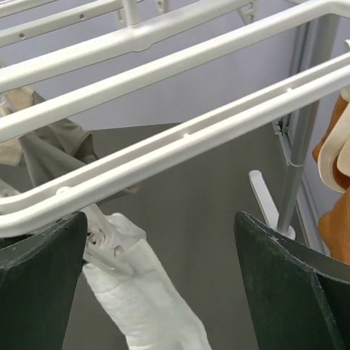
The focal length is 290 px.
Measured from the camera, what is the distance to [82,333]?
0.56 meters

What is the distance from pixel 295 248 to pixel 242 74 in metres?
0.81

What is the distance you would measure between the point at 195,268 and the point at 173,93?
1.728 ft

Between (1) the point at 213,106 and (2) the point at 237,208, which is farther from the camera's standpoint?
(1) the point at 213,106

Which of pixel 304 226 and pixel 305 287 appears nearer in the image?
pixel 305 287

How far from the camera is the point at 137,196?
771mm

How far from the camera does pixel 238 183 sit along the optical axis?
753 millimetres

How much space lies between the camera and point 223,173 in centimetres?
78.3

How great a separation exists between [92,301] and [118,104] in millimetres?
592

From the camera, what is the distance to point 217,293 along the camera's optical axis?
57.9 cm

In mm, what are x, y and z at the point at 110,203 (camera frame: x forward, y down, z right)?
(768, 76, -174)

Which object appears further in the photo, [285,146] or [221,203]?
[285,146]

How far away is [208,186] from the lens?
76.1 centimetres

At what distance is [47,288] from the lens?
0.317 feet

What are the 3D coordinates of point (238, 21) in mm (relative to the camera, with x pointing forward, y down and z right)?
(717, -384, 159)

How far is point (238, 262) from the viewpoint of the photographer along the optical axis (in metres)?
0.62

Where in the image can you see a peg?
[105, 244]

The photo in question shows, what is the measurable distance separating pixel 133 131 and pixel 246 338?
0.68 m
